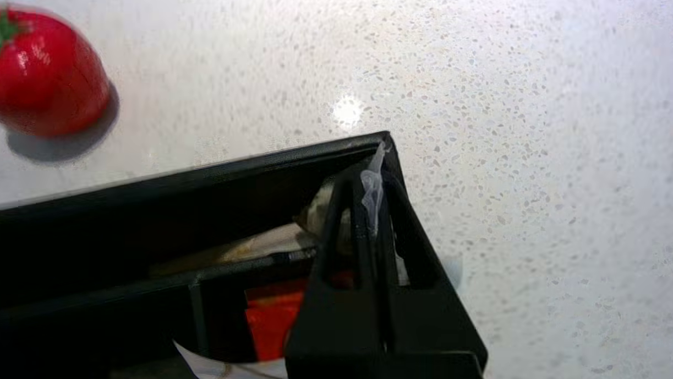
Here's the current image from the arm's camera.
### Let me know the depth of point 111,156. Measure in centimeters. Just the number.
24.0

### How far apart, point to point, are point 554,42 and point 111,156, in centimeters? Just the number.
32.4

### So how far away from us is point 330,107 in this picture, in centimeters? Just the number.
24.8

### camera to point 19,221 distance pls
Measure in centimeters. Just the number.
12.7

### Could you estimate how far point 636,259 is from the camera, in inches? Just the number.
8.0

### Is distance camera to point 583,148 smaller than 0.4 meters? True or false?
True

